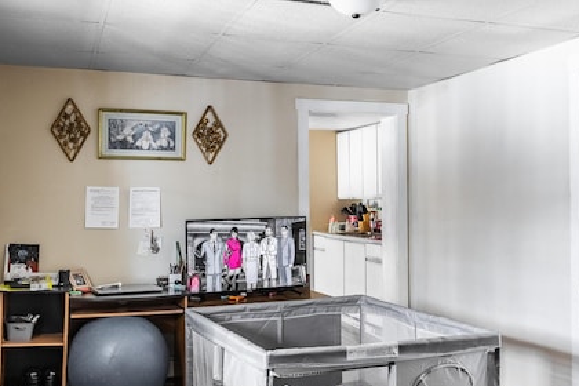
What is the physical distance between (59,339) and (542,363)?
9.99ft

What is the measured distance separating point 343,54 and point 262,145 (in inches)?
44.7

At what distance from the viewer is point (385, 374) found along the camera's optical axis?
3.07 metres

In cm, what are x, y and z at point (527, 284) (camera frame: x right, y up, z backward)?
(151, -58, -409)

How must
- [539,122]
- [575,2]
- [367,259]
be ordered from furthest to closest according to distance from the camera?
[367,259] > [539,122] > [575,2]

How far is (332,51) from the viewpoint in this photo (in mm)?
4039

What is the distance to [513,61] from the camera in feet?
13.9

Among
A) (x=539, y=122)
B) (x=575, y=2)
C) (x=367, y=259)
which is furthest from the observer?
(x=367, y=259)

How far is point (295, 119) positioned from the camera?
5.06 metres

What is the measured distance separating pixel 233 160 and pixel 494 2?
7.78ft

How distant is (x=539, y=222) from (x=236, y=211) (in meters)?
2.13

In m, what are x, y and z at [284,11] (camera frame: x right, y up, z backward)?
(-0.02, 0.89, -3.22)

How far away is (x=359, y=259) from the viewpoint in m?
6.79

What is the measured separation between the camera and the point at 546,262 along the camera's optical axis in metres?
3.95

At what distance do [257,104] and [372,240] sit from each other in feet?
7.22

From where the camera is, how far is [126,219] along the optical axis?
4.59 m

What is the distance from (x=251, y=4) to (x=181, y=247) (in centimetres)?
213

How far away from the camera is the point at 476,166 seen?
455cm

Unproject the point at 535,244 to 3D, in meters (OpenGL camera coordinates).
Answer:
(1.54, -0.32, -4.03)

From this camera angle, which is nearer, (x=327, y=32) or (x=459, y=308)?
(x=327, y=32)

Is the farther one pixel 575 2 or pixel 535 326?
pixel 535 326

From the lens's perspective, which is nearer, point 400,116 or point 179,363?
point 179,363

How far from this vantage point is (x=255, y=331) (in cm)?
413
